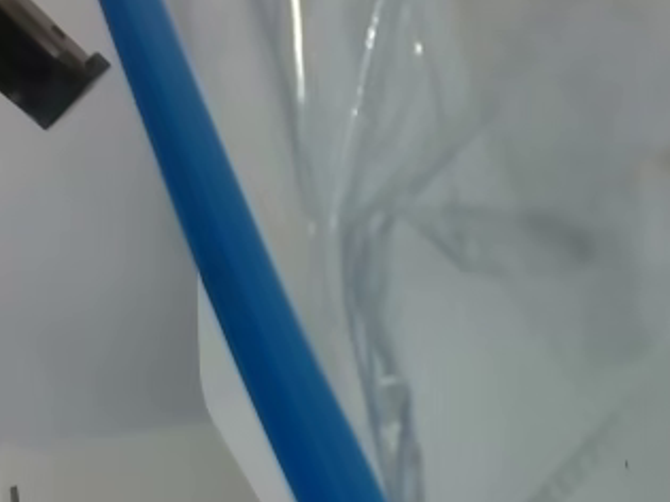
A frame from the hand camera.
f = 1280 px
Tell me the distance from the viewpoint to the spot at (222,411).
72.3 cm

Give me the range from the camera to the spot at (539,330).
36.8 cm

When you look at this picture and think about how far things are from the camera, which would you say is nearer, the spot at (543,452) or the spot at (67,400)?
the spot at (543,452)

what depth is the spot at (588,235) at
34.0 cm

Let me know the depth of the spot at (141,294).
76.4 cm

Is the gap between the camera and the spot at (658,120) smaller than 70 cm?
yes

